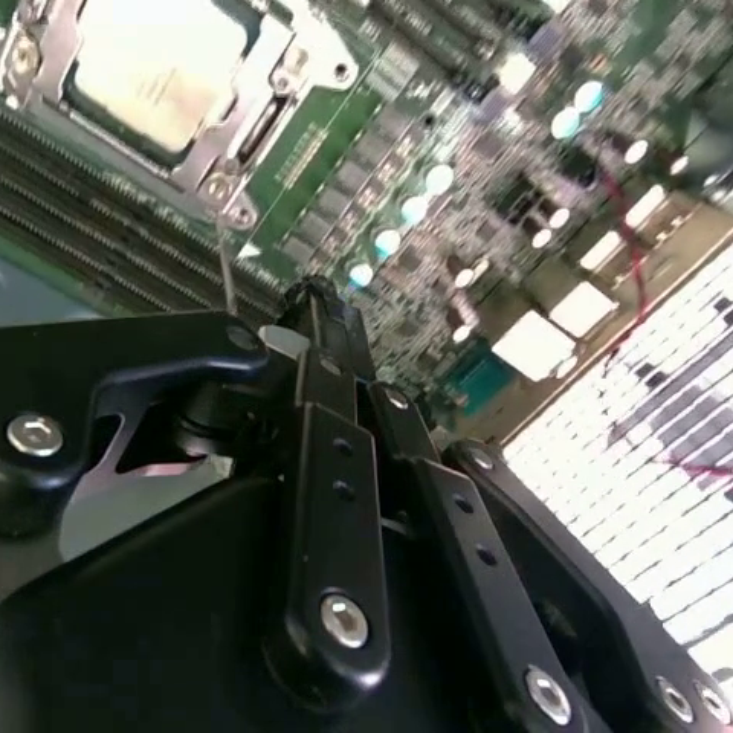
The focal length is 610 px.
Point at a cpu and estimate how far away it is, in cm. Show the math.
Position in the image: (165, 69)
Edges: (77, 52), (234, 94)
Span in pixels = √((234 − 77)² + (94 − 52)²) = 163 px
Actual span ≈ 4.8 cm
Distance from the camera = focal length × actual span / span in pixels = 610 × 4.8 / 163 = 18.0 cm
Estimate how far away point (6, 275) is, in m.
0.217
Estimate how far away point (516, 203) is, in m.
0.200
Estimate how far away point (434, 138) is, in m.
0.197
